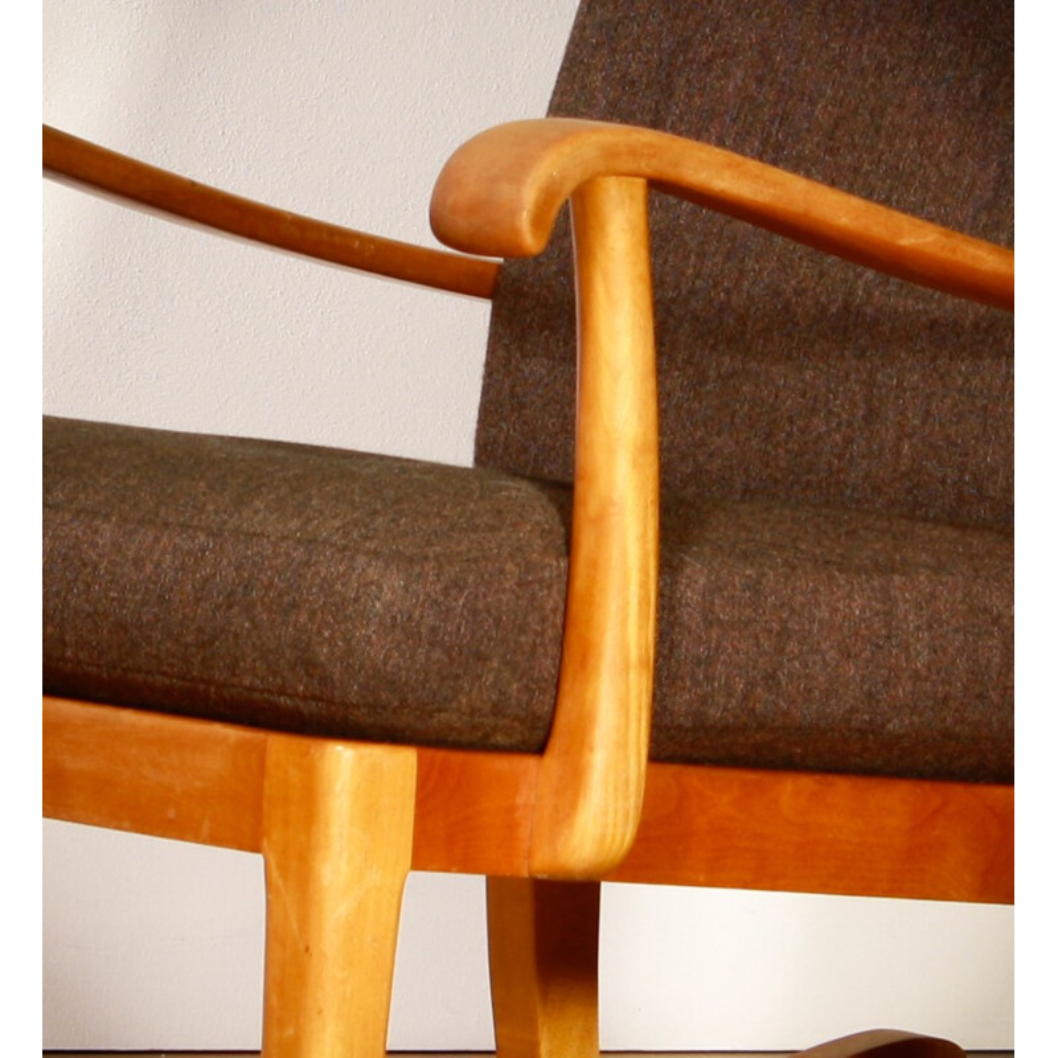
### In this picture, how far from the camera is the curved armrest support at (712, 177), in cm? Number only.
111.6

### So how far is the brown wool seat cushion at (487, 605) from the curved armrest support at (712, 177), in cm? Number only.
22.3

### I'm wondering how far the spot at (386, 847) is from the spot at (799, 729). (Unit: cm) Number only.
21.2

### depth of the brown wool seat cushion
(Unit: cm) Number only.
108.6

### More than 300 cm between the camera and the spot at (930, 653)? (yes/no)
No.

